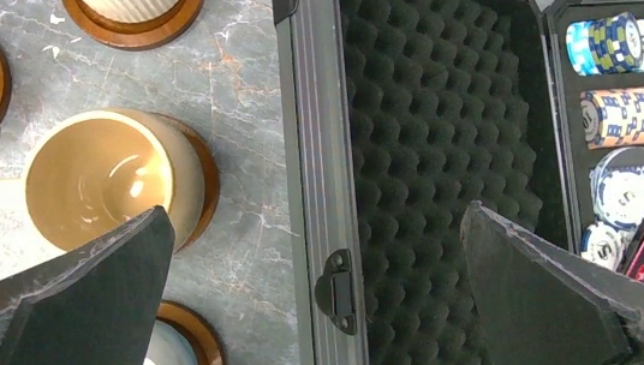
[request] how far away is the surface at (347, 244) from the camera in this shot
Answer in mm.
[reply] 207 mm.
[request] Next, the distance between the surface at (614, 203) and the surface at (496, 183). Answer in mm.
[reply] 93 mm.
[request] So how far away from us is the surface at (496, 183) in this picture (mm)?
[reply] 328 mm.
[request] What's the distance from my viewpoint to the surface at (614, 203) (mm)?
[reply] 352 mm.
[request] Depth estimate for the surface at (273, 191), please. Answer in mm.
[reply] 391 mm.
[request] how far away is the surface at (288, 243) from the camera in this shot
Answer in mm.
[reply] 389 mm.
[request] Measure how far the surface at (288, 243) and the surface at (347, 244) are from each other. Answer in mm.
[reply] 187 mm.
